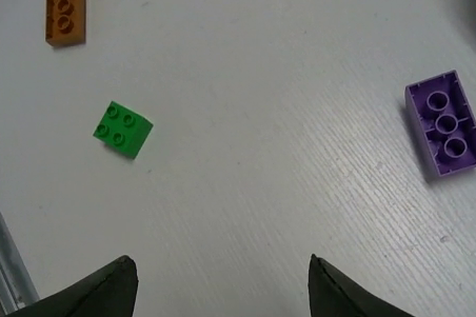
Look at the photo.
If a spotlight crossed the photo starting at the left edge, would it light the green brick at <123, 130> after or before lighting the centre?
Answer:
before
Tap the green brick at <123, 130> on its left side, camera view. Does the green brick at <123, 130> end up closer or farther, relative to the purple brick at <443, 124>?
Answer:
closer
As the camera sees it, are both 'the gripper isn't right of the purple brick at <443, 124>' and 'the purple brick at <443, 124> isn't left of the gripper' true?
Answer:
yes
